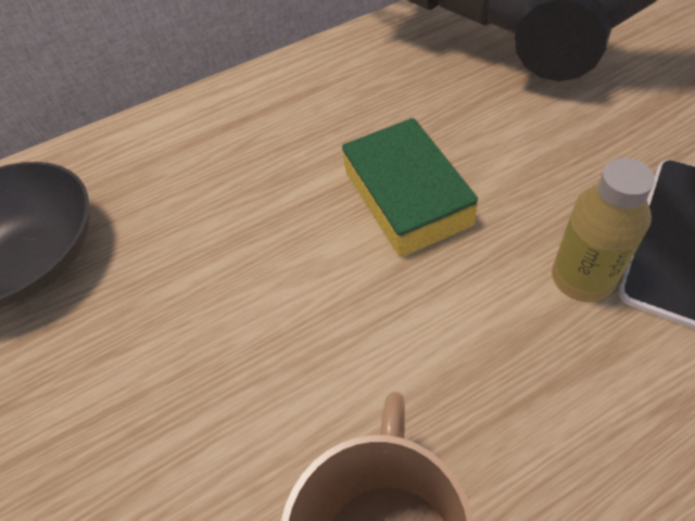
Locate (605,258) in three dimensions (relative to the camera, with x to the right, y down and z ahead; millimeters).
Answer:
(172, -1, 353)

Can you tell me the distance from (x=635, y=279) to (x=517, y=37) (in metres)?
0.25

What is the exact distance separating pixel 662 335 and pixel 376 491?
229 millimetres

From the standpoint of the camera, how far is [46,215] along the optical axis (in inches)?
19.70

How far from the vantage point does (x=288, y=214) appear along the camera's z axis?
480 millimetres

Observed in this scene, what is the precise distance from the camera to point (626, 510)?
31.9 cm

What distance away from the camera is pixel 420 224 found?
0.42 m

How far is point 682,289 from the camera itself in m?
0.39

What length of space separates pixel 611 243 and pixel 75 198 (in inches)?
16.89

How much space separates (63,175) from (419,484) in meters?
0.39

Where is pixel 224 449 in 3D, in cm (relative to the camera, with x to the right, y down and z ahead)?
(-8.2, 12.6, 36.9)

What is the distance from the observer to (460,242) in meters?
0.44

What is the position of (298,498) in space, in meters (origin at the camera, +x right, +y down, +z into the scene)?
(-0.022, 0.110, 0.253)

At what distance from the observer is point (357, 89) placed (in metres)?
0.57

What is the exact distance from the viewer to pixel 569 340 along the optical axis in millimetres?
384

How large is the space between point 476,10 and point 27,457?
522 mm

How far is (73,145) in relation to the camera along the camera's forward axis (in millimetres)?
562
